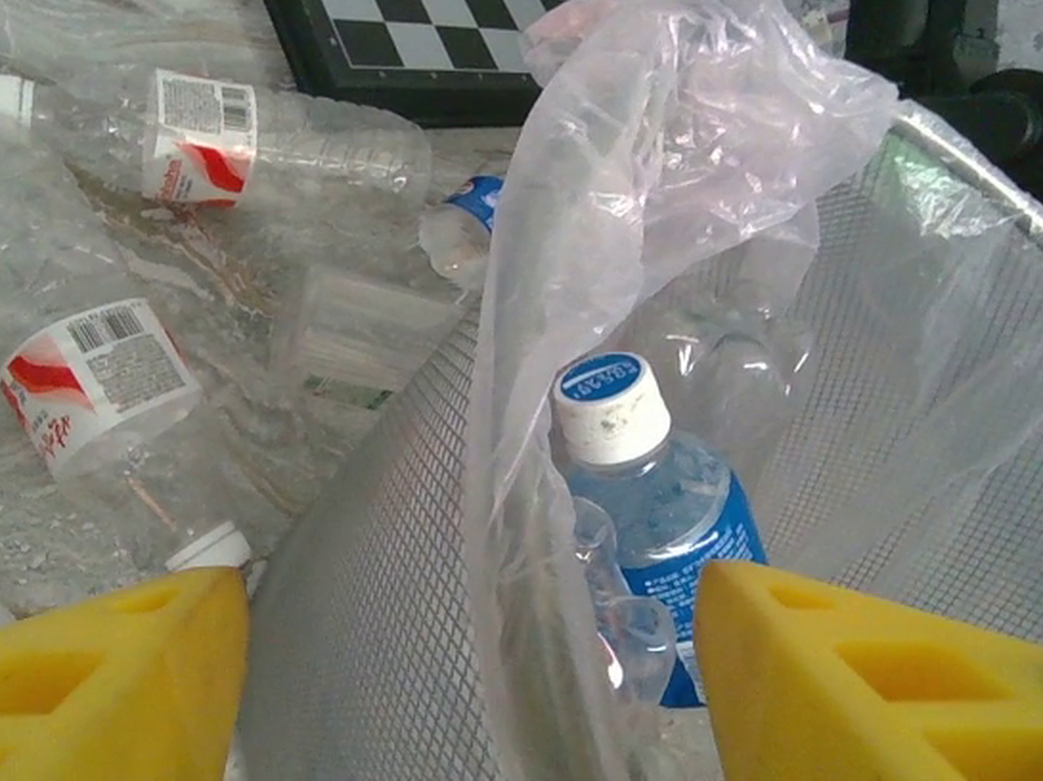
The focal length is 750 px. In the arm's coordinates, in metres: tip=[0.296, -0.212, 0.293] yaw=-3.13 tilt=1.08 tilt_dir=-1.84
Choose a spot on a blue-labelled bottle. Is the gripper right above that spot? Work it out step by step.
Blue-labelled bottle: at (674, 502)
Spot straight below the gripper: (156, 737)
Gap right in the picture ≈ 0.106 m
Gap up in the picture ≈ 0.053 m
Picture right, in the arm's axes = (cos(yaw), sin(yaw)) = (cos(-3.13), sin(-3.13)) = (-1.000, -0.012)
Picture up, in the arm's axes = (-sin(yaw), cos(yaw)) = (0.012, -1.000)
Move = gap right × picture right + gap up × picture up = 0.106 × (-1.000, -0.012) + 0.053 × (0.012, -1.000) = (-0.105, -0.054) m
New position = tip + move = (0.296, -0.212) + (-0.105, -0.054) = (0.191, -0.266) m
Distance to move = √((-0.105)² + (-0.054)²) = 0.118 m
Lined up (within 0.02 m)? 0.118 ≥ 0.02, so no
